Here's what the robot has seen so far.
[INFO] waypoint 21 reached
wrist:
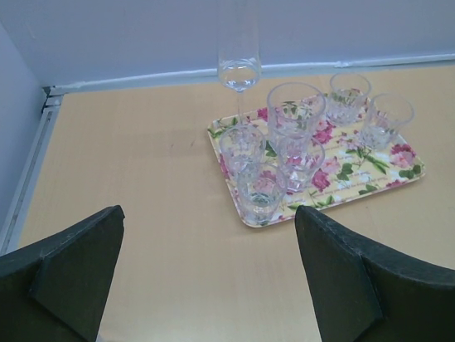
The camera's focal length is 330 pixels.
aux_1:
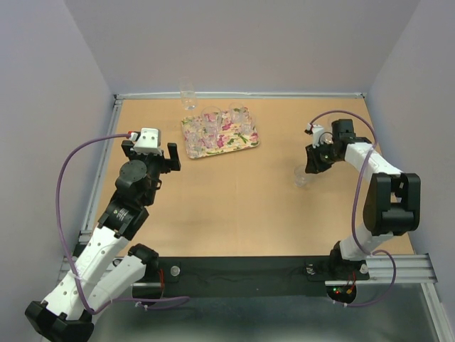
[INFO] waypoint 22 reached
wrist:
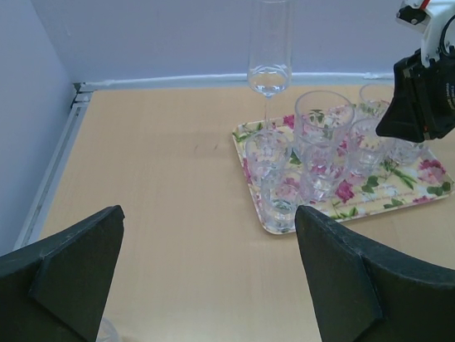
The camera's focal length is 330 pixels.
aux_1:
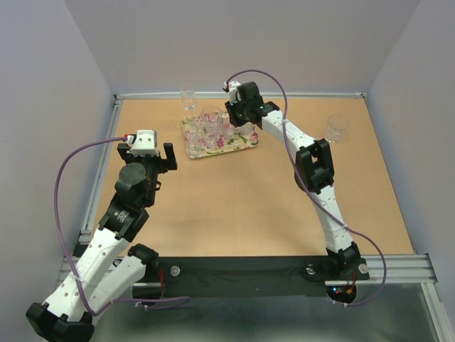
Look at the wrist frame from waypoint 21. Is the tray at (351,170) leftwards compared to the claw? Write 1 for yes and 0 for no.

0

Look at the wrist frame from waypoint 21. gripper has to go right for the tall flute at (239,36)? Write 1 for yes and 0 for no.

1

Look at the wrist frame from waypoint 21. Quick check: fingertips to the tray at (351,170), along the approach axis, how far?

241 mm.

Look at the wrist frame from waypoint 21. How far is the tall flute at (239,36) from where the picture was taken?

385 mm or so.

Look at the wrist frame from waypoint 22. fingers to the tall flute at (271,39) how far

I estimate 300 mm.

